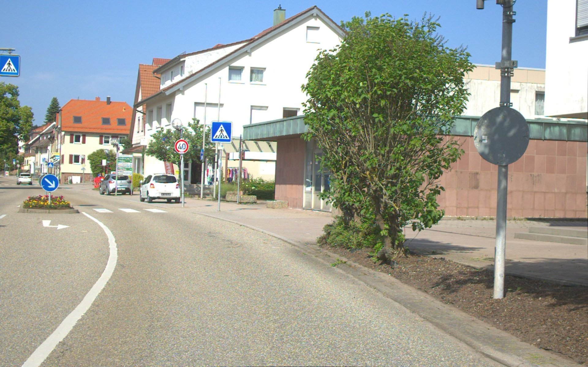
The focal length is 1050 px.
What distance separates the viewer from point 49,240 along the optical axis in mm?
21096

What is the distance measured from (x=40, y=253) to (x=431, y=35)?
753cm

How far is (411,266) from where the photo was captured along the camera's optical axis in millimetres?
14713

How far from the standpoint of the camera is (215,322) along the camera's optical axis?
10.1 metres

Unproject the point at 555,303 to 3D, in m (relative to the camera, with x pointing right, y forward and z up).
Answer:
(2.58, 10.30, -1.21)

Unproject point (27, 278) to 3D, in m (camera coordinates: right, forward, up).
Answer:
(-3.52, 13.95, -1.30)

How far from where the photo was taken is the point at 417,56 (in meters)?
14.9

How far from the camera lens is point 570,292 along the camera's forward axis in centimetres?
1113

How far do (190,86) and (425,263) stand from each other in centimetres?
5361

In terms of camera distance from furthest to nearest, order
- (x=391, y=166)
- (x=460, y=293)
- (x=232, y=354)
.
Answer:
(x=391, y=166), (x=460, y=293), (x=232, y=354)

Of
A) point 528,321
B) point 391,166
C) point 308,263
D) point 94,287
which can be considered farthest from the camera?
point 308,263

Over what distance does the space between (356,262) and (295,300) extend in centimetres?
464

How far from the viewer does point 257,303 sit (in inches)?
462

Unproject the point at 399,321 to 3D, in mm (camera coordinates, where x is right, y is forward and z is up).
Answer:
(1076, 10494, -1414)

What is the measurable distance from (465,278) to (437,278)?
804mm

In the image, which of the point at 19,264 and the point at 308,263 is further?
the point at 308,263

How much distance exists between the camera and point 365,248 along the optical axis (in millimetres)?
17834

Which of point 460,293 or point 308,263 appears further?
point 308,263

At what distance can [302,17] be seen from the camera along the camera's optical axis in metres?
69.4

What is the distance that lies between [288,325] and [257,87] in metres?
59.4

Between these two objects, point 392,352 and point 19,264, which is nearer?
point 392,352

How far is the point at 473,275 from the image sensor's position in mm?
13231

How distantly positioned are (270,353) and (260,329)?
50.4 inches
